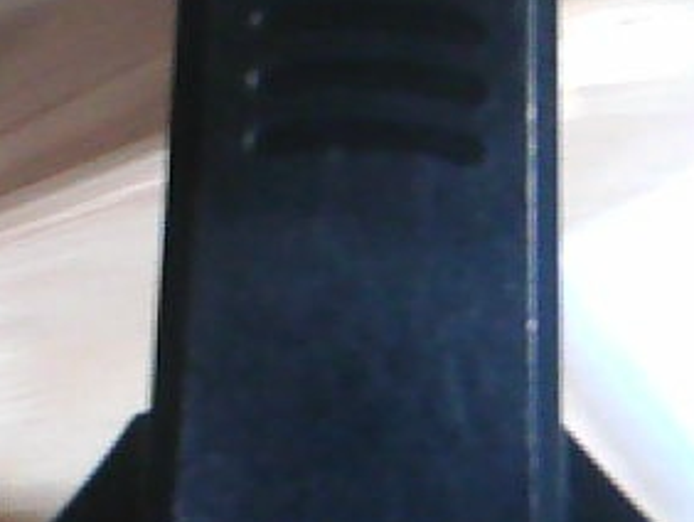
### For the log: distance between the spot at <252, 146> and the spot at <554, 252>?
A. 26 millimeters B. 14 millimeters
A. 26 millimeters

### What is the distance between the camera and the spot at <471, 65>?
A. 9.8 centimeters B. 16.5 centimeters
A. 9.8 centimeters

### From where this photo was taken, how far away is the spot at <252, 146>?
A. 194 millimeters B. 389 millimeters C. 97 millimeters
C. 97 millimeters

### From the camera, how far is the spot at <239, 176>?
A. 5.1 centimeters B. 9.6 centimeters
B. 9.6 centimeters

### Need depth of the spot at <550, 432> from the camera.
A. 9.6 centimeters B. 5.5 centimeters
A. 9.6 centimeters

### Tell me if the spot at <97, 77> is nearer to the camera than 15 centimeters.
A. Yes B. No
B. No

